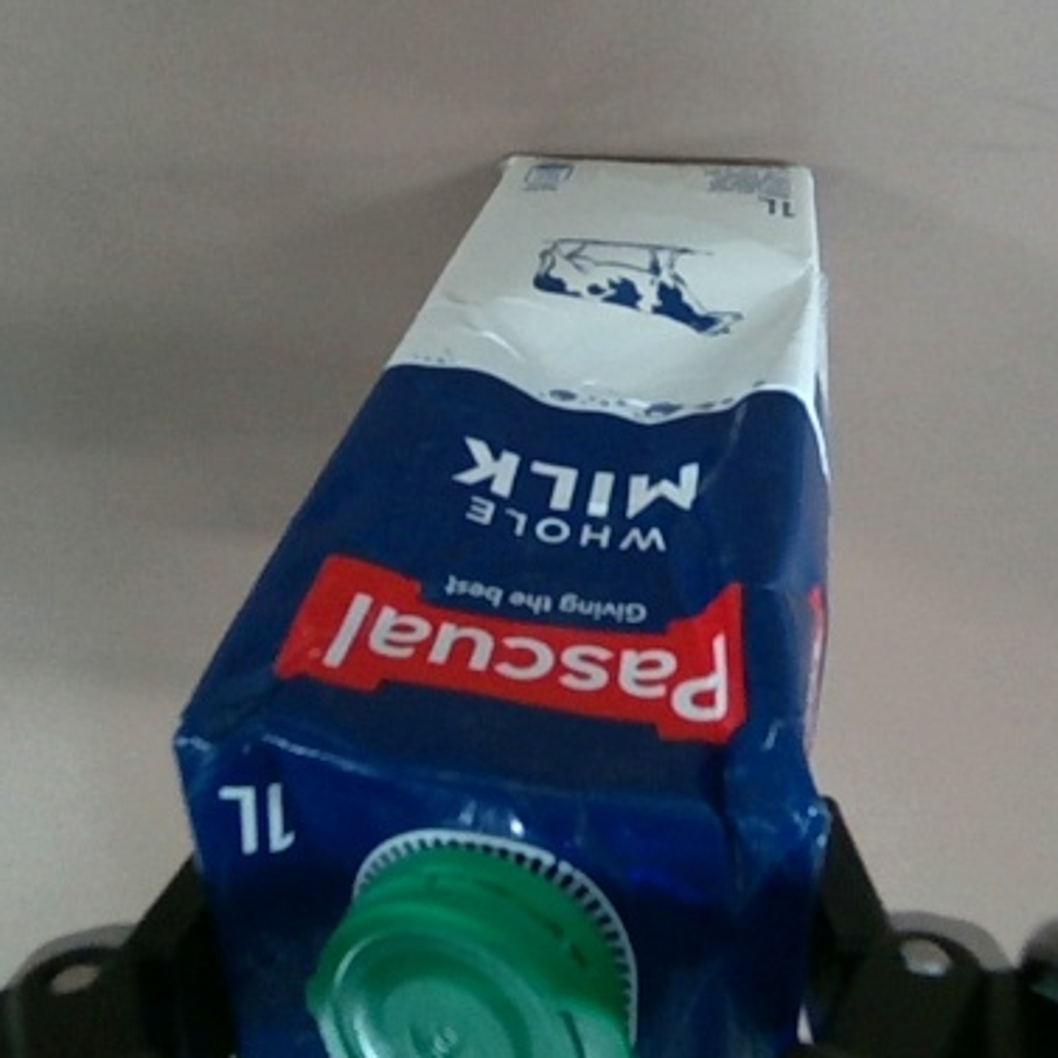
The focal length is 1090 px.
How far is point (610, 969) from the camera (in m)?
0.11
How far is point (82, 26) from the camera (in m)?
0.26
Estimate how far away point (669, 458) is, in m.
0.16
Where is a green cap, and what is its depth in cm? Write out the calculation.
Position in the image: (470, 980)
Edge pixels: (312, 975), (624, 975)
Apparent size = 624 - 312 = 312 px
Real size ~ 3.2 cm
Depth = focal length * real size / apparent size = 1090 * 3.2 / 312 = 11.2 cm
